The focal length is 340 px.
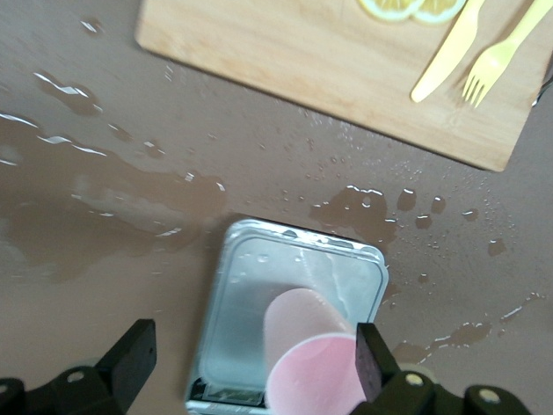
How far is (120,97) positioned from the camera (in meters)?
0.265

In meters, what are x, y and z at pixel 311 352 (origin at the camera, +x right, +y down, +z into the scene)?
(0.022, 0.090, 0.210)

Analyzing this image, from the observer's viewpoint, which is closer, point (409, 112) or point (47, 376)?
point (409, 112)

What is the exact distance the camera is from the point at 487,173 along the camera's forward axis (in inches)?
12.93

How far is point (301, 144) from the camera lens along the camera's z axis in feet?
0.967

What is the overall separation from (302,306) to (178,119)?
176 millimetres

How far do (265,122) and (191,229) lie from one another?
0.112 meters

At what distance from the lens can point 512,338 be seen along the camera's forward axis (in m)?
0.385

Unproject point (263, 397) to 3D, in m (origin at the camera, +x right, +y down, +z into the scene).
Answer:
(-0.013, 0.185, 0.327)

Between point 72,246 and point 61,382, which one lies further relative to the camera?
point 72,246

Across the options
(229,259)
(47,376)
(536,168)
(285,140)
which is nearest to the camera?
(229,259)

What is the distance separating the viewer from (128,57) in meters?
0.259

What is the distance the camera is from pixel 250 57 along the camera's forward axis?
25.8 cm

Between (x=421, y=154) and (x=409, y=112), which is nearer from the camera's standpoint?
(x=409, y=112)

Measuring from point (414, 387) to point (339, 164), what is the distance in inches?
8.85

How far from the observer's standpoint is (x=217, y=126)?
281 millimetres

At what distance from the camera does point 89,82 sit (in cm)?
25.9

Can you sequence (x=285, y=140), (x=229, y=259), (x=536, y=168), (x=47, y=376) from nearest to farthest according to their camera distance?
1. (x=229, y=259)
2. (x=285, y=140)
3. (x=47, y=376)
4. (x=536, y=168)

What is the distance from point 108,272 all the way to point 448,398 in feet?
0.919

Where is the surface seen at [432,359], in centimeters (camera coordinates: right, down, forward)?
(17.5, 16.9, 37.5)

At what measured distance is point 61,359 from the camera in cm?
31.1

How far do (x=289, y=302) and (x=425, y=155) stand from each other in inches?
7.28
